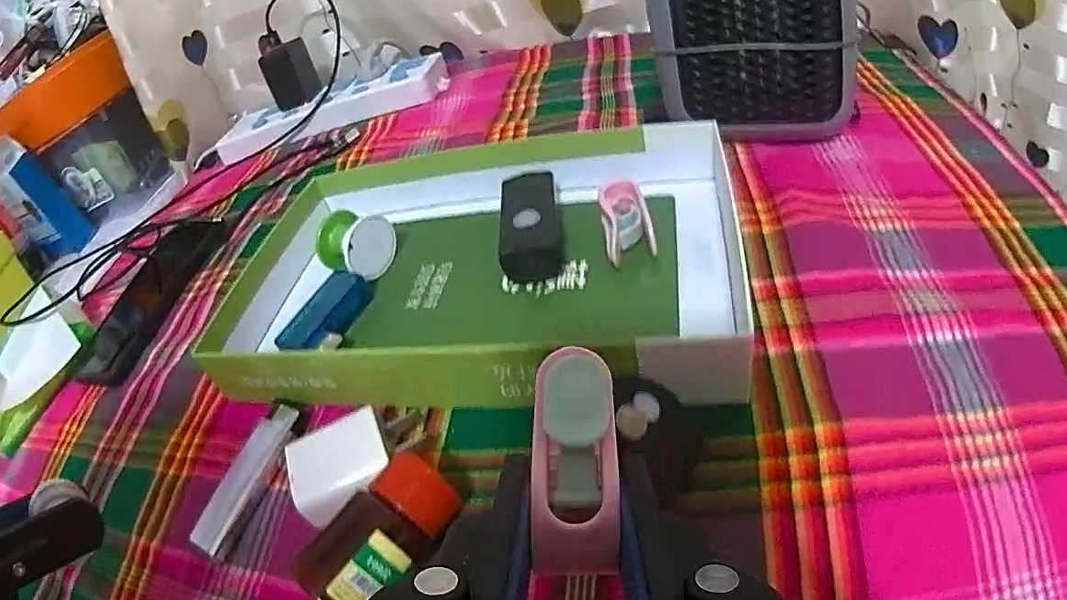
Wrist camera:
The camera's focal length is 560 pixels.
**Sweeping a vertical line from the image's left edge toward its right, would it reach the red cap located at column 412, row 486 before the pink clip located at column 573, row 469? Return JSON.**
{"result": "yes"}

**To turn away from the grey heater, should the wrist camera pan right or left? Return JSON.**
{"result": "left"}

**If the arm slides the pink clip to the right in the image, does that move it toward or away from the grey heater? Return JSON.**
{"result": "toward"}

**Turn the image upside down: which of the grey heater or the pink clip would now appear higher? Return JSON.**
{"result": "the pink clip"}

